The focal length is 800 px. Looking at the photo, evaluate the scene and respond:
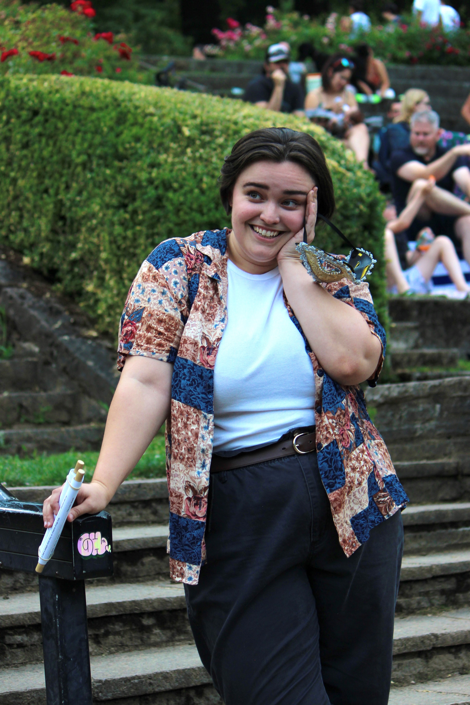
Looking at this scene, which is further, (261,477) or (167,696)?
(167,696)

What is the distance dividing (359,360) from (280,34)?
16.7 m

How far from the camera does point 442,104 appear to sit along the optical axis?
13320 millimetres

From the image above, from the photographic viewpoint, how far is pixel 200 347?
1.91 metres

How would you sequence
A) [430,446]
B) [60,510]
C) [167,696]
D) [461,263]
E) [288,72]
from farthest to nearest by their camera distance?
[288,72], [461,263], [430,446], [167,696], [60,510]

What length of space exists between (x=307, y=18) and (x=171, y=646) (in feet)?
62.2

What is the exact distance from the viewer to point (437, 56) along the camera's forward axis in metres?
16.2

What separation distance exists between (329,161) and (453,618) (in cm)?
283

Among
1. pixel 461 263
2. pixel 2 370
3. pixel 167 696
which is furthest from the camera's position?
pixel 461 263

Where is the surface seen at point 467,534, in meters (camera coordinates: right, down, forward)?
(1.14, 0.89, 3.94)

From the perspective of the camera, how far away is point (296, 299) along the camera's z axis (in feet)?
6.50

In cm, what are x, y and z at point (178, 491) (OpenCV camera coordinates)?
(-13, 33, 190)

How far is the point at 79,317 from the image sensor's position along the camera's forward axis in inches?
224

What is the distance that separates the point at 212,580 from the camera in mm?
1935

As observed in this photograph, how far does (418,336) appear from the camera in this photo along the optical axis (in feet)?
19.6

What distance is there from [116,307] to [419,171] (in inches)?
139

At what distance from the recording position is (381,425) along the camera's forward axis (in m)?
4.29

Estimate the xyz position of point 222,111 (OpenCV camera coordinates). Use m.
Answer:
(-0.08, -1.53, 5.12)

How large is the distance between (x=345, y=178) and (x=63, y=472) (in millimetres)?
2515

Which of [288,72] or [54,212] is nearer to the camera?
[54,212]

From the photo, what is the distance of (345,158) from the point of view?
5.21 m

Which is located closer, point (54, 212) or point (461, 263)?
point (54, 212)

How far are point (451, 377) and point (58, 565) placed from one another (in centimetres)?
344
